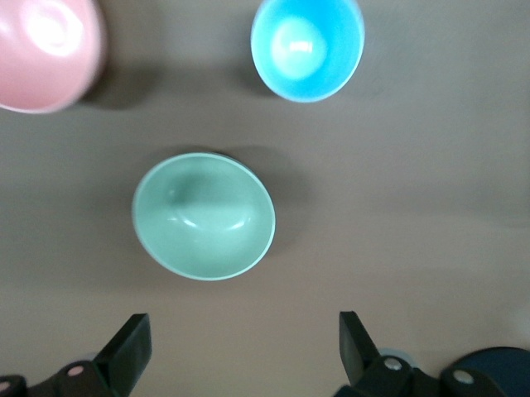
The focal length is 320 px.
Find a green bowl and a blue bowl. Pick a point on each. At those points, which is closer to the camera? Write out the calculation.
Green bowl: at (204, 219), depth ≈ 35.5 cm
Blue bowl: at (306, 41), depth ≈ 28.5 cm
Comparison: 28.5 < 35.5
Answer: blue bowl
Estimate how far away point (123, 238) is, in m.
0.38
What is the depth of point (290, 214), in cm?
36.1
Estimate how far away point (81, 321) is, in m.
0.43
